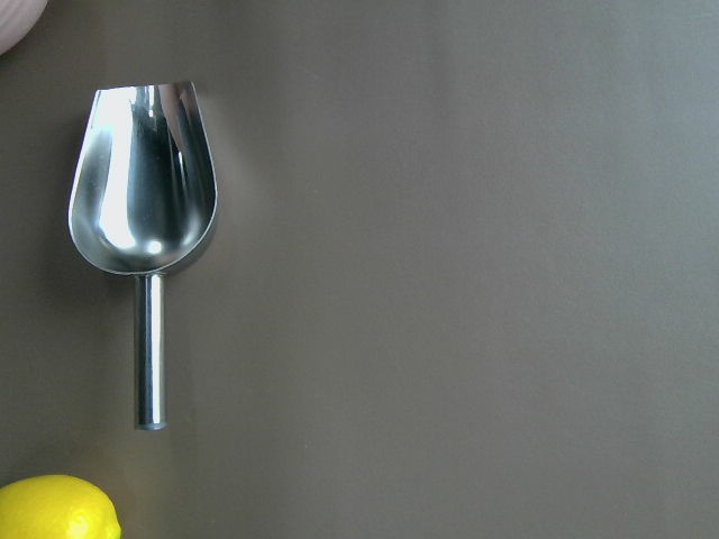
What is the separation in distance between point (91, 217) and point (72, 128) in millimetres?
87

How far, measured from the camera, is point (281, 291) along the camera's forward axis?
369 mm

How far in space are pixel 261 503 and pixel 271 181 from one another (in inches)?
8.92

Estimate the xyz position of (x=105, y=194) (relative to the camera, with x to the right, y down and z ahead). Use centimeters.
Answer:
(-17.2, -4.9, 35.0)

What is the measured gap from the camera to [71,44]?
1.263 ft

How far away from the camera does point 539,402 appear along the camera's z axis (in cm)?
35.8

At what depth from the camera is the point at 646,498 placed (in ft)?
1.156

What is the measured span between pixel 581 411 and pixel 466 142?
20.4 cm

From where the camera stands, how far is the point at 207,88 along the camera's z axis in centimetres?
38.0

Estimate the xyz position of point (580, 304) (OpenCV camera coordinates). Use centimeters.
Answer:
(15.3, 2.6, 36.2)

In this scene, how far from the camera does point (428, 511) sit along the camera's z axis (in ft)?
1.169

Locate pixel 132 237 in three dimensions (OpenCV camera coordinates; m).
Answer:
(-0.154, -0.021, 0.351)

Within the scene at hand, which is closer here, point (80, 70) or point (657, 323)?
point (657, 323)

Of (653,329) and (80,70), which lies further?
(80,70)

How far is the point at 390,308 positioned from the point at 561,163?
15.9 cm

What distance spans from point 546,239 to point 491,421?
133 millimetres

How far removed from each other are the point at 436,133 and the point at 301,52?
0.115 m

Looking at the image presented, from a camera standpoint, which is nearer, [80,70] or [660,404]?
[660,404]

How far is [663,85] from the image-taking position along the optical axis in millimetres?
370

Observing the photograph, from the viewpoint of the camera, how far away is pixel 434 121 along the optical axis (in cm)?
37.3

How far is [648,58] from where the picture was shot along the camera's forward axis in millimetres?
371
